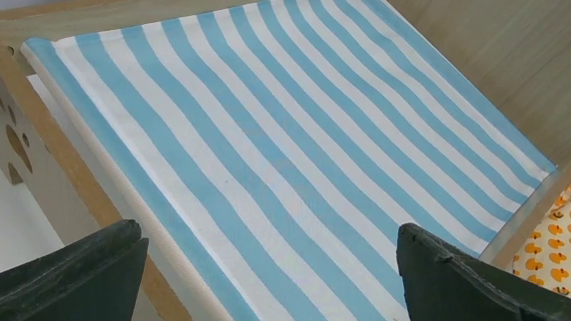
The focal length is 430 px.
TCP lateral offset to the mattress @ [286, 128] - 0.6 centimeters to the right.
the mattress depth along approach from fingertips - 20.2 centimeters.
